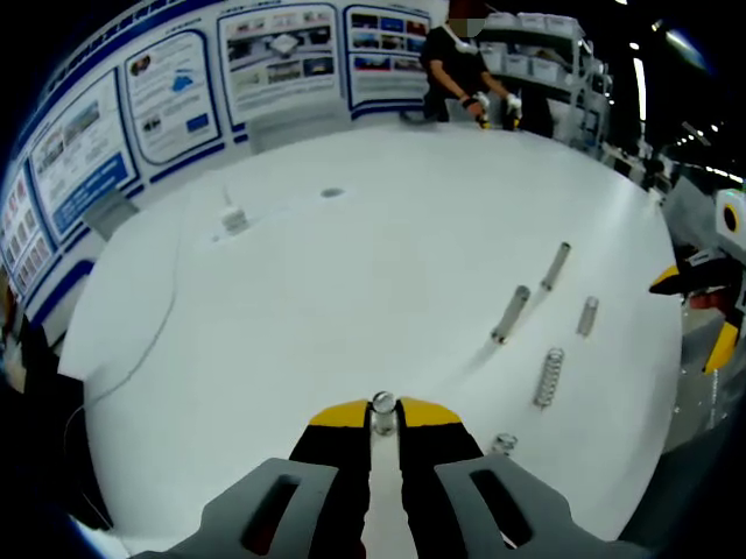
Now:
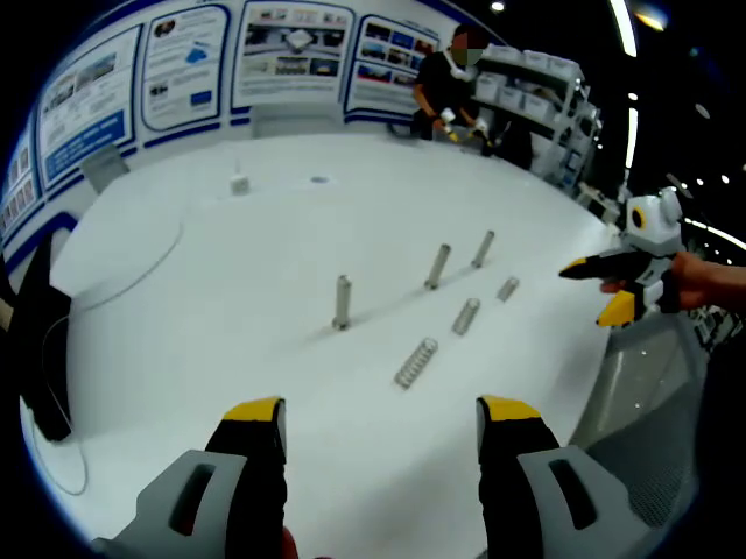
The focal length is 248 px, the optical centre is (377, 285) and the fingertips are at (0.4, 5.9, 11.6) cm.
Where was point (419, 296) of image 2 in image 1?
[483, 357]
